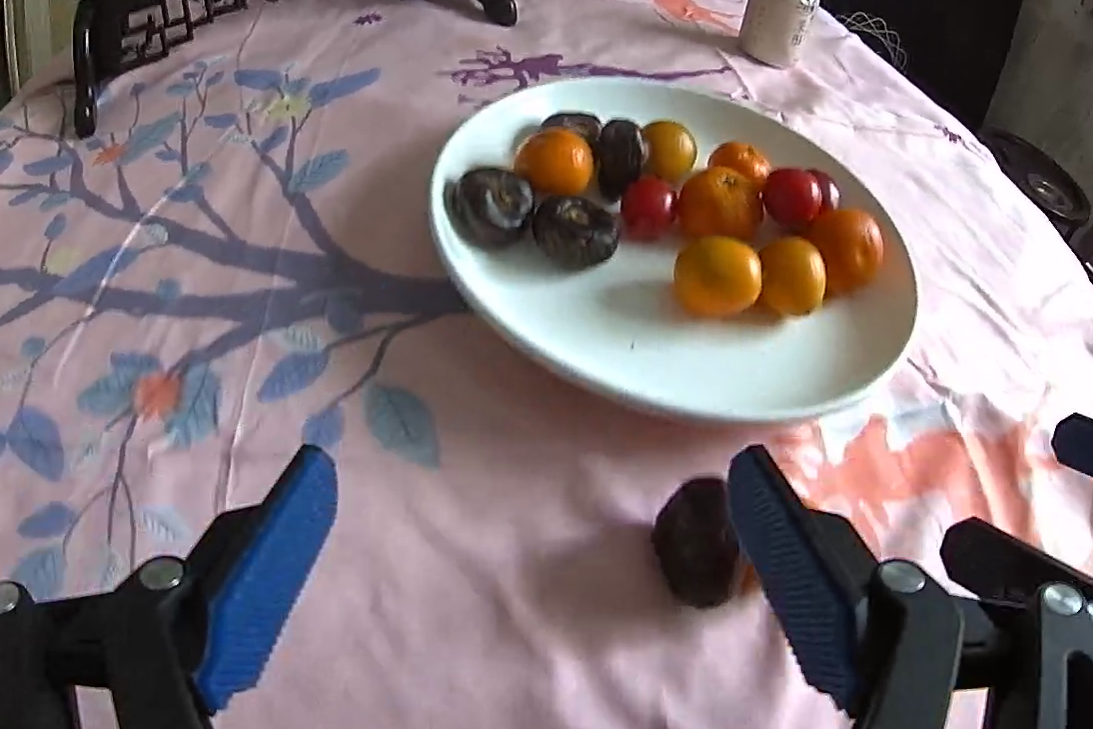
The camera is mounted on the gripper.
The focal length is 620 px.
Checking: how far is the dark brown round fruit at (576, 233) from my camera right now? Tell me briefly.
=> The dark brown round fruit at (576, 233) sits 28.2 cm from the camera.
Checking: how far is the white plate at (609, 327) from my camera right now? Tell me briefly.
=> The white plate at (609, 327) sits 27.2 cm from the camera.
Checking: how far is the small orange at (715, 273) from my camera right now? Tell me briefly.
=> The small orange at (715, 273) sits 26.2 cm from the camera.
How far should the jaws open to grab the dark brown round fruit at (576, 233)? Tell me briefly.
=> The real width of the dark brown round fruit at (576, 233) is roughly 4.0 cm.
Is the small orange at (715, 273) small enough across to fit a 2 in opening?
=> yes
